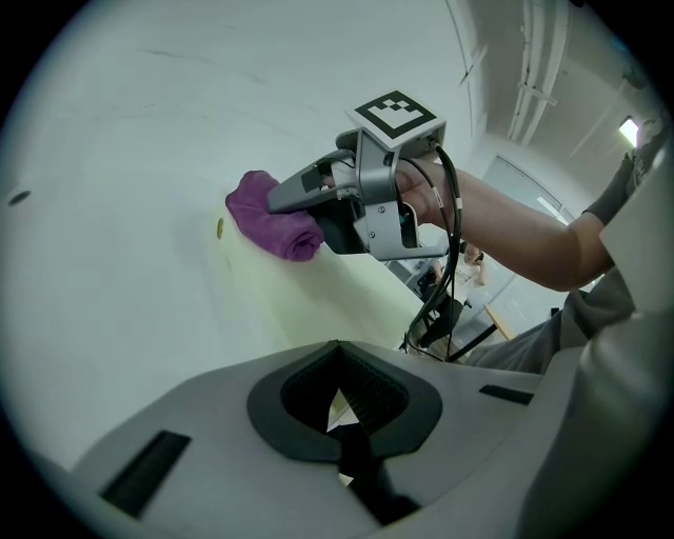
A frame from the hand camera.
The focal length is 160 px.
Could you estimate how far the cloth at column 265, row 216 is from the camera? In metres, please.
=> 0.168 m, roughly.
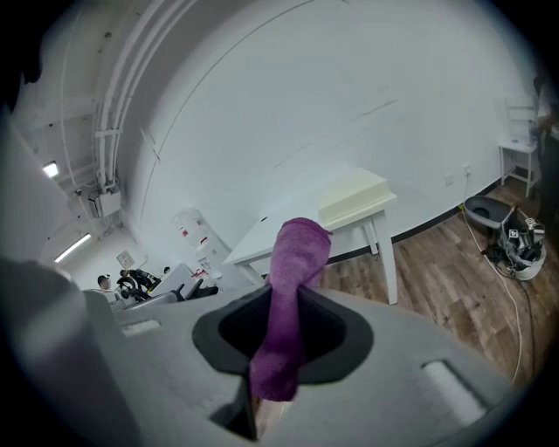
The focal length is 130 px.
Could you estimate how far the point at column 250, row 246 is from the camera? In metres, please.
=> 0.746 m, roughly.
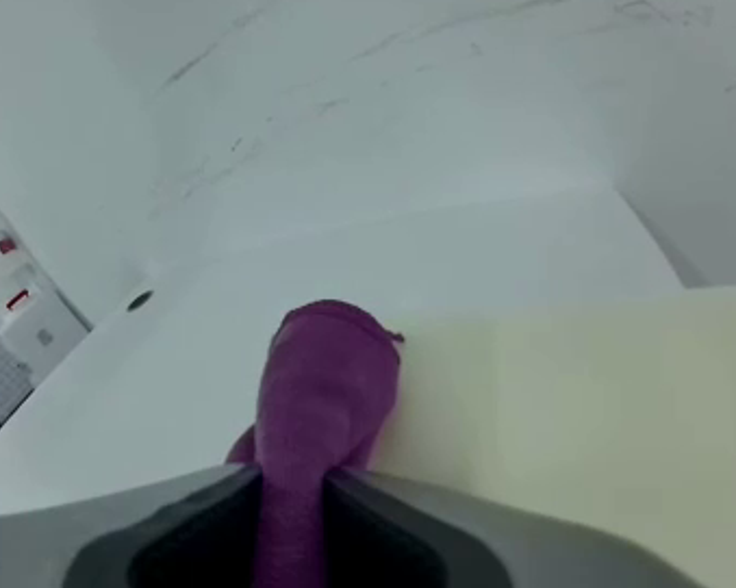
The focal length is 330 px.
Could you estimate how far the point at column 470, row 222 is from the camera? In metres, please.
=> 0.386 m, roughly.
